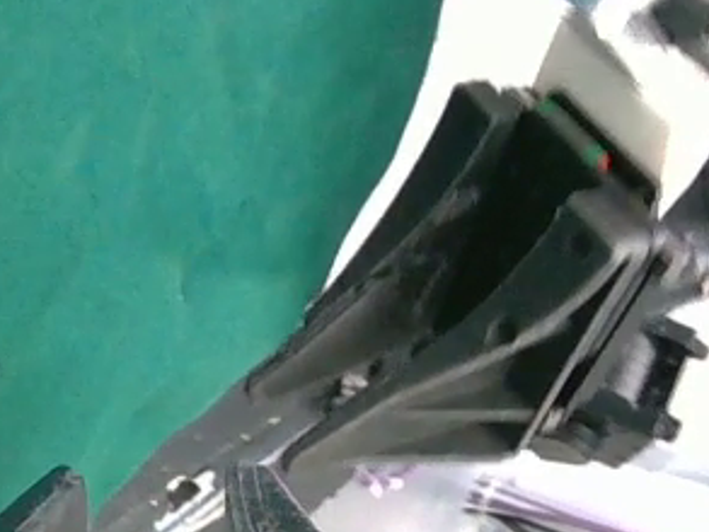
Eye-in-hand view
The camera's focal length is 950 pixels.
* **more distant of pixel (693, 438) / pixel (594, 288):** pixel (693, 438)
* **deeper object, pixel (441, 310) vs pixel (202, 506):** pixel (202, 506)
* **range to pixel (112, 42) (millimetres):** 207
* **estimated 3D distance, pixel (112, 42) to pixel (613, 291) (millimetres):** 149
